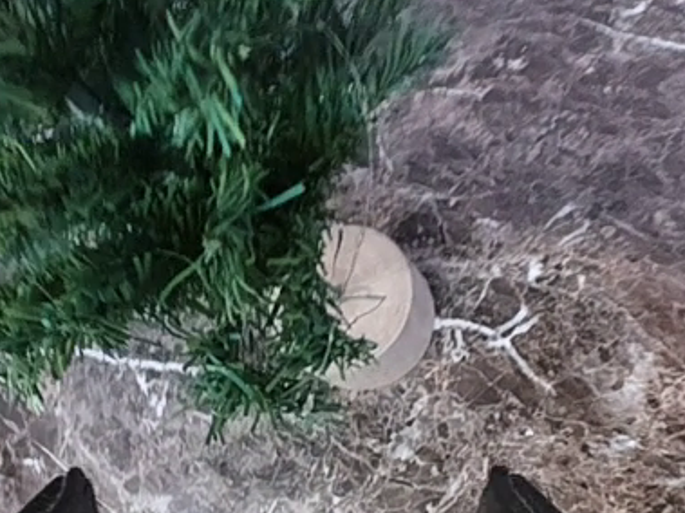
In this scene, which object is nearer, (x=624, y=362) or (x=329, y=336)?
(x=329, y=336)

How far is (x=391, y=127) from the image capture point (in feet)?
1.53

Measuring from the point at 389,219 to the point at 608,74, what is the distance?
0.19 metres

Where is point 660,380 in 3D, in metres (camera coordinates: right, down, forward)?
(0.182, 0.073, 0.320)

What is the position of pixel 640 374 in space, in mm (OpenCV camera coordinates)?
(172, 70, 326)

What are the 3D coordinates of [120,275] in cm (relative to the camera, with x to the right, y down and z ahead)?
(-7.1, 0.7, 19.0)

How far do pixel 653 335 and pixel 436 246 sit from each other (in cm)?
15.4

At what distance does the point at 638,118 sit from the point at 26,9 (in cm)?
37.4

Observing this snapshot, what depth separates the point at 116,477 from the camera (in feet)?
1.45

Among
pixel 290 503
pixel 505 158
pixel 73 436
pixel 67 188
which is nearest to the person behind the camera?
pixel 67 188

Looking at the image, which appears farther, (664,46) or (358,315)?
(664,46)

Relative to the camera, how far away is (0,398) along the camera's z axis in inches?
20.84

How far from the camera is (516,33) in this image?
0.45 m

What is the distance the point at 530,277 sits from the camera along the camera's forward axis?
37.7 centimetres

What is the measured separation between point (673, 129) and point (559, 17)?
0.13m

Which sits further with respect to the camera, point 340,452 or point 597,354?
point 340,452

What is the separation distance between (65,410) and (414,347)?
315mm

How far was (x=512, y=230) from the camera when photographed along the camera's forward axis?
0.39m

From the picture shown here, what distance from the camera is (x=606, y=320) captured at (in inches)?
13.65

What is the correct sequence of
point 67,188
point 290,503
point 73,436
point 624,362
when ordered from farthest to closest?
1. point 73,436
2. point 290,503
3. point 624,362
4. point 67,188

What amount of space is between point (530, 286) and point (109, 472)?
34.2cm

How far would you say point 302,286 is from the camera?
195 millimetres

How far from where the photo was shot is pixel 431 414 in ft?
1.21
